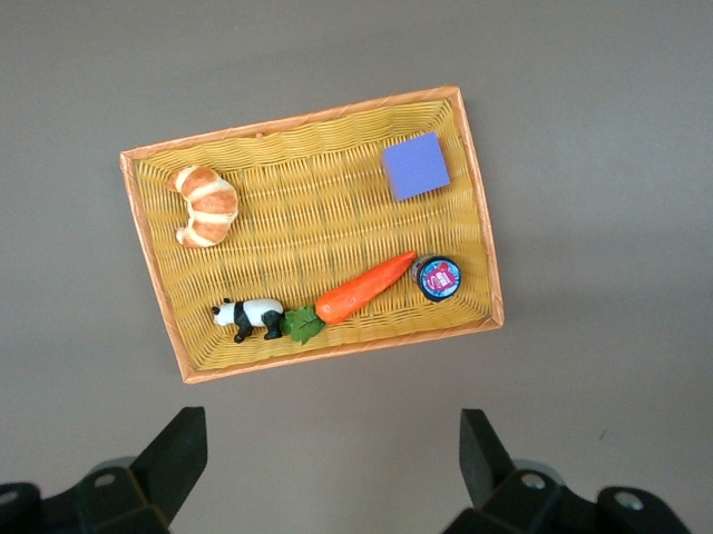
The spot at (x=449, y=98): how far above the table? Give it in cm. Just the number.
5.8
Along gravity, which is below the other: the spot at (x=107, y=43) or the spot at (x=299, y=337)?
spot at (x=107, y=43)
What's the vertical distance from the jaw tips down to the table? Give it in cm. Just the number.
40.3
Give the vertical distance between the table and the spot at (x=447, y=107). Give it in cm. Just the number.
5.0
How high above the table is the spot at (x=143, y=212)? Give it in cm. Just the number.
5.4
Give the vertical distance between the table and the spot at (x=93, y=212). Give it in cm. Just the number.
0.0
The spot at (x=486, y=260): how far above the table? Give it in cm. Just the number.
6.3
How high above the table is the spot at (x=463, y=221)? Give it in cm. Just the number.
3.5
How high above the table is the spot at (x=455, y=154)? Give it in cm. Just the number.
4.2
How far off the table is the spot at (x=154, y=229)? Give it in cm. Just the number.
4.5
